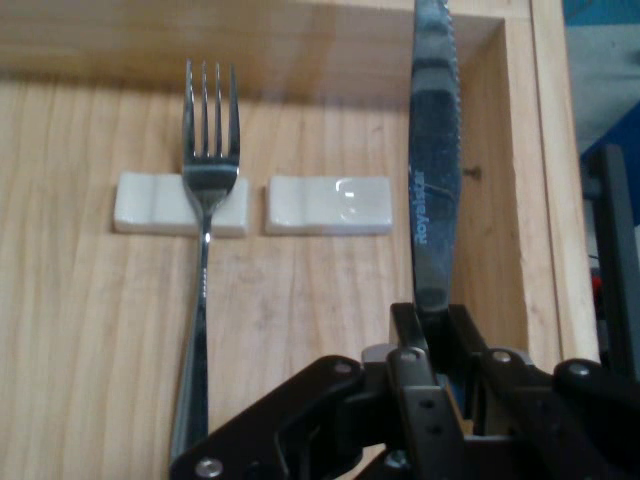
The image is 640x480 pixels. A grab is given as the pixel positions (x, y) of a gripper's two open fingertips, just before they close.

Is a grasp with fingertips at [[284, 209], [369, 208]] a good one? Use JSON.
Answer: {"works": false, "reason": "too_narrow"}

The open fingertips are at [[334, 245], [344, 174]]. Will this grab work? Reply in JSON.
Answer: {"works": true}

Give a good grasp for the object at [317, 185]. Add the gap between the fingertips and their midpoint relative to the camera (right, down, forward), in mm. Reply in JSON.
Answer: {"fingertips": [[326, 169], [328, 250]], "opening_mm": 53, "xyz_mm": [4, -19, 372]}

